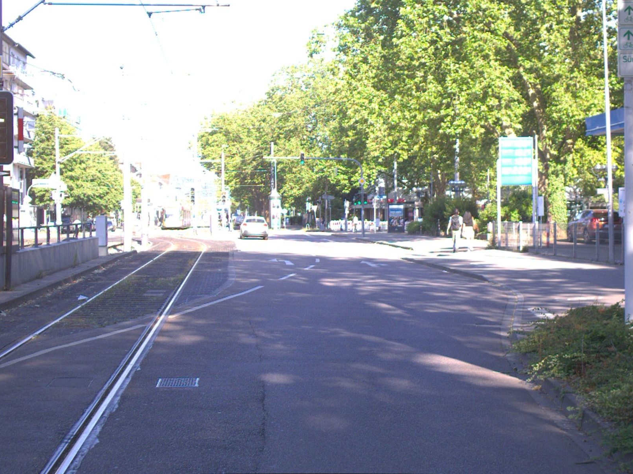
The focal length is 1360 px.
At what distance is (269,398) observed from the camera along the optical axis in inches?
455

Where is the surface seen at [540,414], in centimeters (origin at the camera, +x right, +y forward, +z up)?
(179, 1085, -141)

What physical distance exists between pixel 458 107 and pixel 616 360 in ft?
193

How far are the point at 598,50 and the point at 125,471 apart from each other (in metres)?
73.4

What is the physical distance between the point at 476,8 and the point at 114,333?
4829cm

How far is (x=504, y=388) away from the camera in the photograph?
492 inches

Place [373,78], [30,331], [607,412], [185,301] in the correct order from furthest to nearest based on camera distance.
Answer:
[373,78], [185,301], [30,331], [607,412]

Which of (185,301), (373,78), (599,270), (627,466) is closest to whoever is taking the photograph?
(627,466)

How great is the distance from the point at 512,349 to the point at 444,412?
221 inches

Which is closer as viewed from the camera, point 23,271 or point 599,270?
point 23,271

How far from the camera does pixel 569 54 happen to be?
65608 mm

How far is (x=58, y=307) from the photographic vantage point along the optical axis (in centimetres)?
2263

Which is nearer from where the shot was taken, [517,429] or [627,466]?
[627,466]

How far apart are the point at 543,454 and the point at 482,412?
1858mm

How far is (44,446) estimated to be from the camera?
9.07m

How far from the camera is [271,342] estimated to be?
55.6 feet

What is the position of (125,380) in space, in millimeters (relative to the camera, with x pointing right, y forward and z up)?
(-1815, 12855, -1357)

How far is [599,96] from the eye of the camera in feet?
212

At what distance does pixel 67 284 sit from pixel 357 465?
64.1 feet

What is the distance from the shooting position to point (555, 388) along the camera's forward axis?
39.6 feet

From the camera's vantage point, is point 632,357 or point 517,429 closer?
point 517,429

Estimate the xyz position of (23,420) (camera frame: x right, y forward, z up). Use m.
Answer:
(-2.19, 10.15, -1.37)

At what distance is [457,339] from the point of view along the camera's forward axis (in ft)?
57.8
